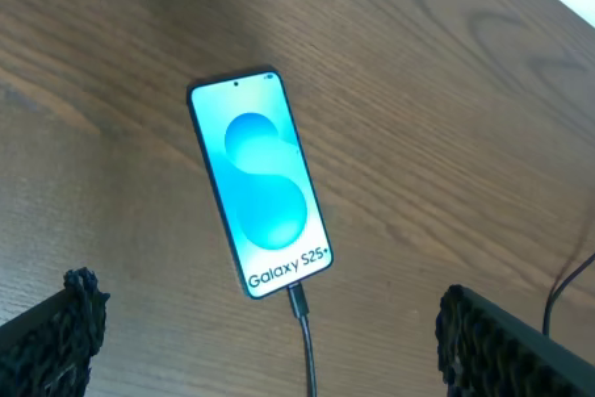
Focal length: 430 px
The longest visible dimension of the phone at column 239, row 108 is 16.0 cm.
